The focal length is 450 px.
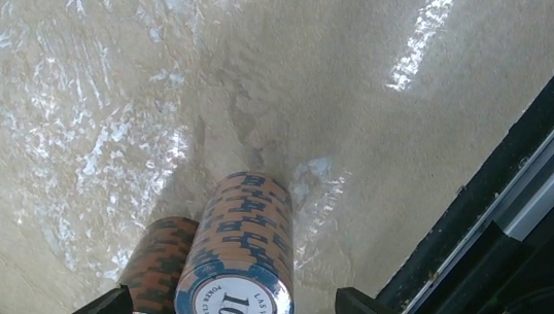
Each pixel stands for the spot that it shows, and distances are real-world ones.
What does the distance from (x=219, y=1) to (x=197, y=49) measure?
0.80 inches

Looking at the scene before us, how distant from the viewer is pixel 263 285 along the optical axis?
0.466 ft

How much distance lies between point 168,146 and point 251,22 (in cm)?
6.4

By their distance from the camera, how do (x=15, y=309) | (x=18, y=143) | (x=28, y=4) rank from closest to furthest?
(x=28, y=4), (x=18, y=143), (x=15, y=309)

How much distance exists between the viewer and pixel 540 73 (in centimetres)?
18.3

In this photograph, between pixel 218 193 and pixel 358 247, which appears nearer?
pixel 218 193

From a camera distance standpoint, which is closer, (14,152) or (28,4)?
(28,4)

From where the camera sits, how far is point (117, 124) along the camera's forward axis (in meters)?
0.191

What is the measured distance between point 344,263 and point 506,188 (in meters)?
0.080

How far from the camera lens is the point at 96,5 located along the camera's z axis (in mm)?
172

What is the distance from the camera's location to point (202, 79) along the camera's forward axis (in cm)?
18.4

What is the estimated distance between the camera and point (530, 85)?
7.29 inches

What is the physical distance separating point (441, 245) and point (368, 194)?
0.156ft

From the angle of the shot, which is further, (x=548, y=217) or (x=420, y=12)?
(x=548, y=217)

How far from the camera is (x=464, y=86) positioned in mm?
185

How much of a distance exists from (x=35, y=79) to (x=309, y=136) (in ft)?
0.389

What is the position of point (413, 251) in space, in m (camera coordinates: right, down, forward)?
(0.065, 0.045, 0.216)

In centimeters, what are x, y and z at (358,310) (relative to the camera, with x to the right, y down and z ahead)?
(2.1, 4.0, 11.7)

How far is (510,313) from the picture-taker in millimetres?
198

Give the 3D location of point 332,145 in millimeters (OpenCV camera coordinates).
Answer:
(23, -5, 195)

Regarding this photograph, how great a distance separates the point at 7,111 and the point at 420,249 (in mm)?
199

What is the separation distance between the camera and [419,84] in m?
0.185

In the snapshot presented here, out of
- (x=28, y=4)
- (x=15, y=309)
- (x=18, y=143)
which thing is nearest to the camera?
(x=28, y=4)
